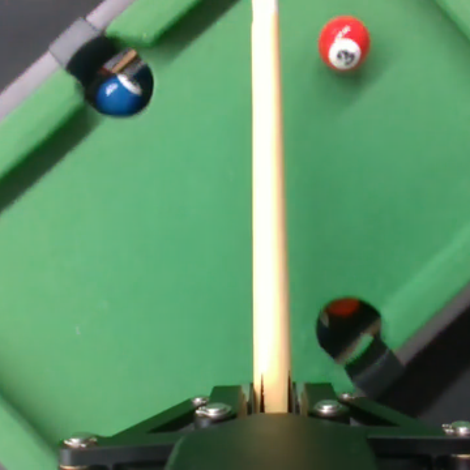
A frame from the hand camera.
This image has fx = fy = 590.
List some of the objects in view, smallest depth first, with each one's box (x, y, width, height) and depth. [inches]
- red billiard ball: [319, 16, 52, 56], 11.5 in
- blue billiard ball: [95, 74, 51, 42], 12.0 in
- red billiard ball: [325, 298, 37, 19], 12.5 in

